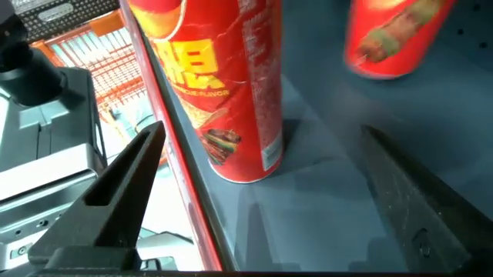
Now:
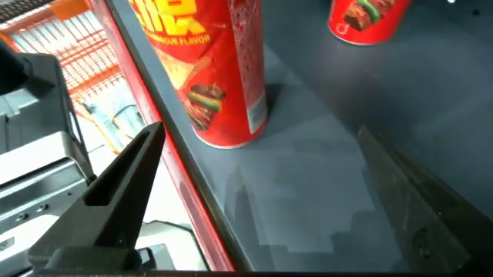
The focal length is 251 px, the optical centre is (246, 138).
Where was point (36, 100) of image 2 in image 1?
[67, 111]
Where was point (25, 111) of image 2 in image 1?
[56, 121]
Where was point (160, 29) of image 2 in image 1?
[182, 82]
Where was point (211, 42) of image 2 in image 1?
[229, 95]
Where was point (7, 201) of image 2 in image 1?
[28, 208]
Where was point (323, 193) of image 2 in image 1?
[333, 239]
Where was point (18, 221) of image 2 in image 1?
[38, 227]
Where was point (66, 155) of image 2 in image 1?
[88, 166]
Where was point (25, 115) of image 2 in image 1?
[56, 125]
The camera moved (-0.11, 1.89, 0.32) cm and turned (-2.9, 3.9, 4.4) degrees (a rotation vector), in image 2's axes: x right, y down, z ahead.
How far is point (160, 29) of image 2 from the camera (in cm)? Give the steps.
Same point in image 1: (182, 82)
Lens distortion: small
With the camera's turn undone = (182, 82) rotated by (2.9, -3.9, -4.4) degrees = (158, 73)
Parallax in y = 73 - 29 = 44 px
Pixels from centre = 73 - 138 = -65 px
Depth = (focal length × move down - pixels from centre × move ahead) / parallax = (251 × 1.89 - (-65) × 0.32) / 44 = (474.39 - (-20.8)) / 44 = 495.19 / 44 = 11.3 cm
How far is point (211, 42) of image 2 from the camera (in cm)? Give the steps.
Same point in image 1: (229, 95)
Lens distortion: small
With the camera's turn undone = (229, 95) rotated by (2.9, -3.9, -4.4) degrees = (208, 84)
Parallax in y = 84 - 42 = 42 px
Pixels from centre = 84 - 138 = -54 px
Depth = (focal length × move down - pixels from centre × move ahead) / parallax = (251 × 1.89 - (-54) × 0.32) / 42 = (474.39 - (-17.28)) / 42 = 491.67 / 42 = 11.7 cm
